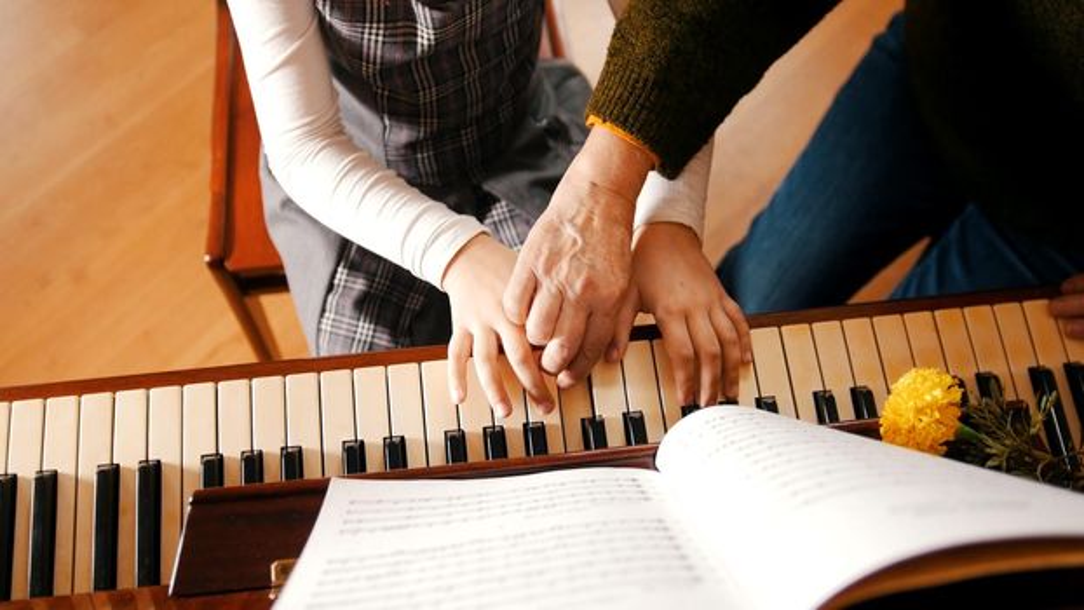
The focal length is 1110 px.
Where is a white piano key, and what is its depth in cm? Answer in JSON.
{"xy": [25, 471], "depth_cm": 79.2}
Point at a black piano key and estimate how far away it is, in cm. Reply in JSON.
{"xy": [105, 525], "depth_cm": 78.4}
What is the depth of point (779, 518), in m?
0.587
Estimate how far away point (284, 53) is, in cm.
87.8
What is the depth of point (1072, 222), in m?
1.001
